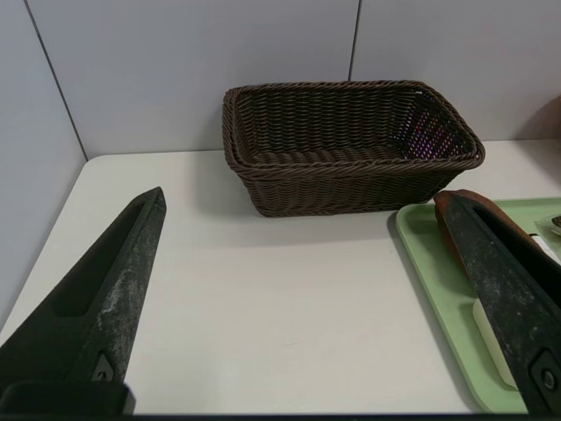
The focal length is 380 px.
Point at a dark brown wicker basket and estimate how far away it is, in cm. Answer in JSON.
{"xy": [341, 147], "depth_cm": 58.9}
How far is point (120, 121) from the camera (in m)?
0.56
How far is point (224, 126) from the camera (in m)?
0.46
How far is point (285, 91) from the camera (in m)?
0.53
